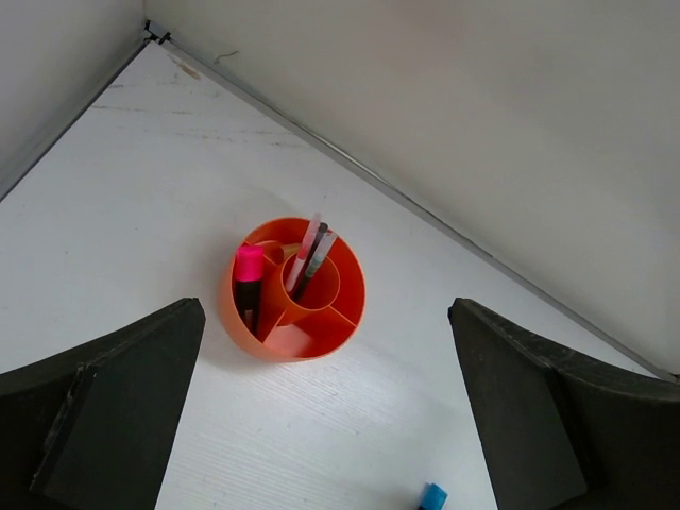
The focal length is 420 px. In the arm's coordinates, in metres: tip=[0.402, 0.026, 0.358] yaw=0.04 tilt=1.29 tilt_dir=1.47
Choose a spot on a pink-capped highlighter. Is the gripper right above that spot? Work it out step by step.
Pink-capped highlighter: pixel (249, 270)
Spot straight below the gripper: (189, 381)
Offset right in the picture ~ 0.030 m
Offset up in the picture ~ 0.097 m
Picture right, in the arm's axes = (cos(yaw), sin(yaw)) = (cos(0.04), sin(0.04)) = (0.999, 0.040)
Picture up, in the arm's axes = (-sin(yaw), cos(yaw)) = (-0.040, 0.999)
Move = offset right * picture right + offset up * picture up = 0.030 * (0.999, 0.040) + 0.097 * (-0.040, 0.999) = (0.026, 0.098) m
New position = tip + move = (0.402, 0.026) + (0.026, 0.098) = (0.428, 0.124) m
Distance to move = sqrt(0.026**2 + 0.098**2) = 0.101 m
Lined up (within 0.02 m)? 0.101 >= 0.02, so no
